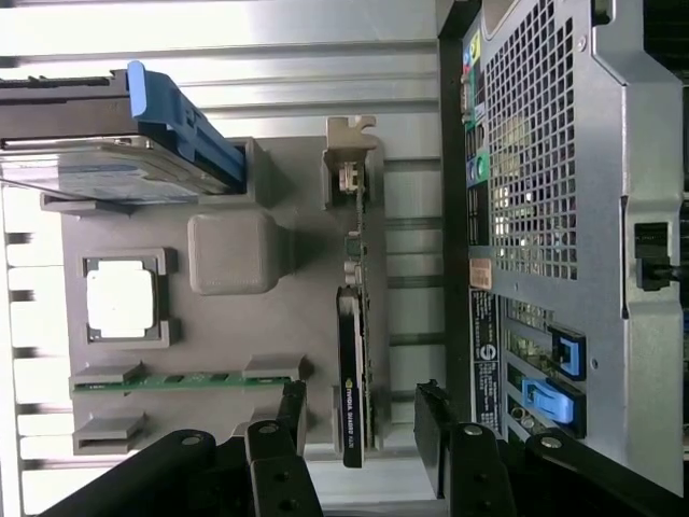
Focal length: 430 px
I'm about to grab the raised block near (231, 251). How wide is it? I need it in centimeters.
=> about 3.0 cm
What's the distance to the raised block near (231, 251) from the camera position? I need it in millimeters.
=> about 145 mm
